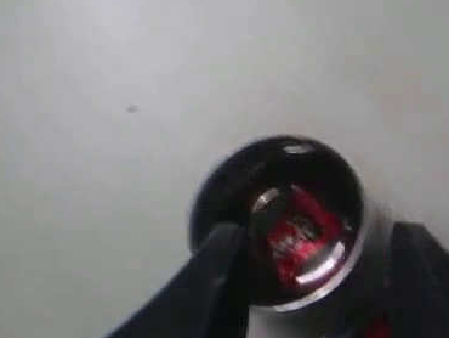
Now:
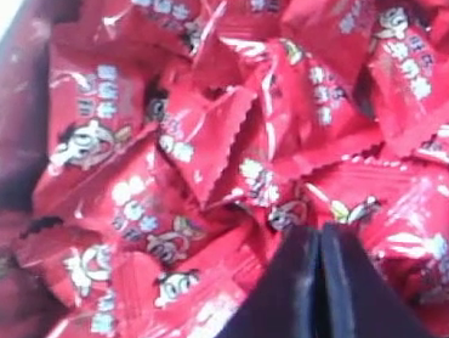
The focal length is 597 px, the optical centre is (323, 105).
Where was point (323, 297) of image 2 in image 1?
on the gripper
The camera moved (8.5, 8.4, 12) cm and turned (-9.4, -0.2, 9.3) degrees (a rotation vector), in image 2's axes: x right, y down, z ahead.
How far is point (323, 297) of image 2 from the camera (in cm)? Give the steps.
Same point in image 1: it moves with the camera, so can't triangulate
Depth ≈ 9.5 cm
